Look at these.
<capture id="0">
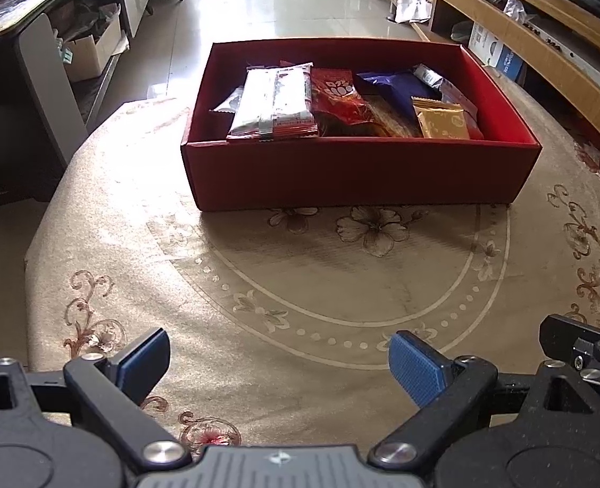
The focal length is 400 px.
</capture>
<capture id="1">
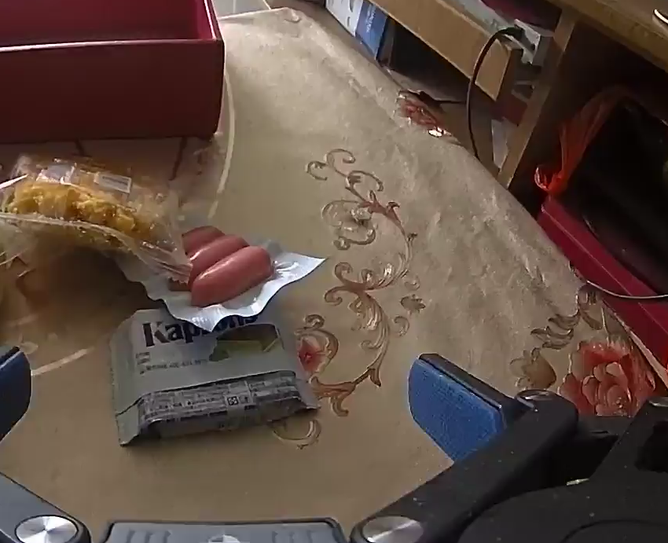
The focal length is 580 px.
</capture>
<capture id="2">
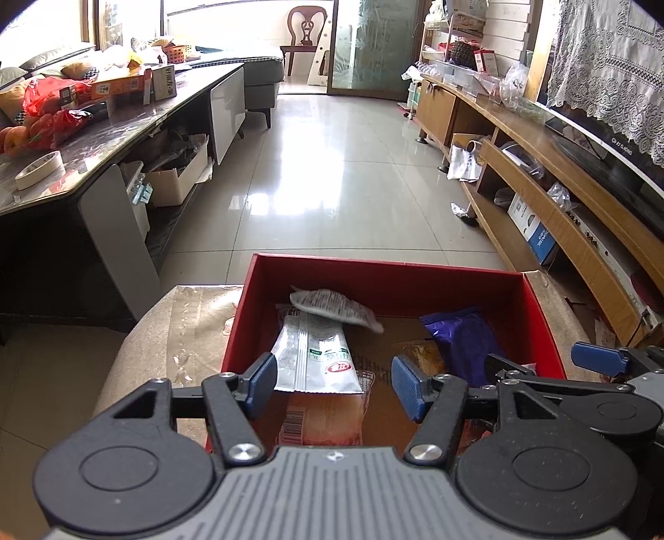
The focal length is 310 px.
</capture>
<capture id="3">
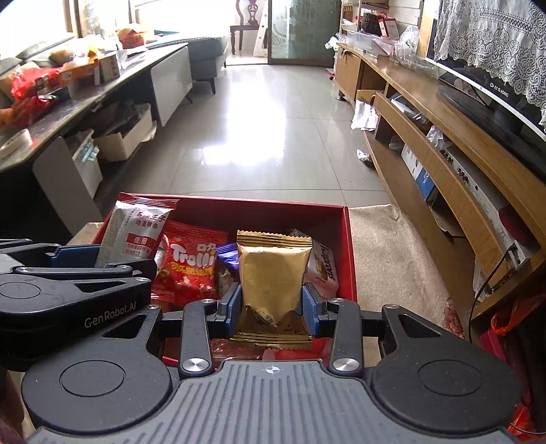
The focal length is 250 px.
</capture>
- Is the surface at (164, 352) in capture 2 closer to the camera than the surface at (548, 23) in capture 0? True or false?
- True.
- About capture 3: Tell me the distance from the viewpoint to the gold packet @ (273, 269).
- 14.0 cm.
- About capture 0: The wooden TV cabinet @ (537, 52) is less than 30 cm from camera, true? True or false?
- False.
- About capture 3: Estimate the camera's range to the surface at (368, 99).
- 92.5 cm.
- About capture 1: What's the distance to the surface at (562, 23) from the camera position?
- 48.7 cm.
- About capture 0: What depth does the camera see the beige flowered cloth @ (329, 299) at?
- 26.6 cm.
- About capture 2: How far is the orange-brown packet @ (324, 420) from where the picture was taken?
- 20.2 cm.
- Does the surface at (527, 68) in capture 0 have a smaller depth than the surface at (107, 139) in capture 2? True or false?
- False.
